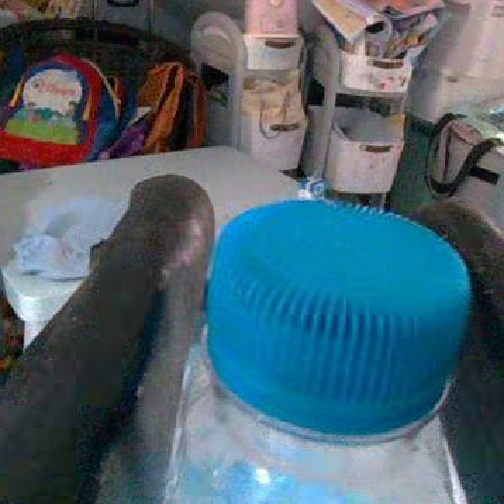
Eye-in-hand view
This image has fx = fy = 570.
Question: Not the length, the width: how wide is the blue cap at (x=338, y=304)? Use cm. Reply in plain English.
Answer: The true width of the blue cap at (x=338, y=304) is 3.1 cm.

